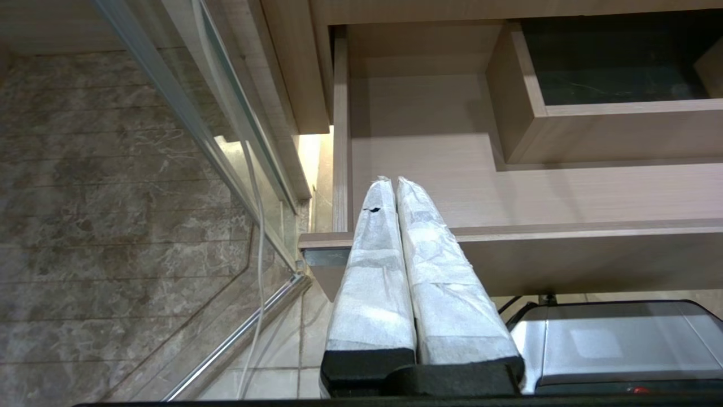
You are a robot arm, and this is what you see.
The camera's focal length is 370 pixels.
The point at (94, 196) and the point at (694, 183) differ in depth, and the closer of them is the point at (694, 183).
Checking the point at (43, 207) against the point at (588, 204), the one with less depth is the point at (588, 204).
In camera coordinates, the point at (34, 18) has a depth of 88 cm.
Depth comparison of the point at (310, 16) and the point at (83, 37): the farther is the point at (83, 37).
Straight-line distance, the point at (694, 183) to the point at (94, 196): 111 cm.
